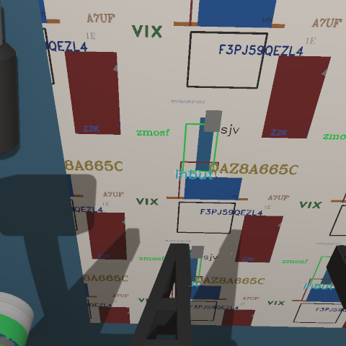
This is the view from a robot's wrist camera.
Of the spot at pixel <97, 296> and the spot at pixel <19, 168>, the more remote from the camera is the spot at pixel <97, 296>.
Of the spot at pixel <264, 89> and the spot at pixel <272, 305>, the more remote from the camera is the spot at pixel <272, 305>.
Of the spot at pixel <28, 145> and the spot at pixel <76, 52>, the more remote from the camera is the spot at pixel <28, 145>.
Measured from the camera, the spot at pixel <22, 161> is 17.3 cm away.
Going straight from the spot at pixel <28, 145> to the spot at pixel <22, 161> covers 1.0 cm.
Measured in 3D, the distance from the spot at pixel <76, 52> to the spot at pixel <264, 89> is 8.0 cm.
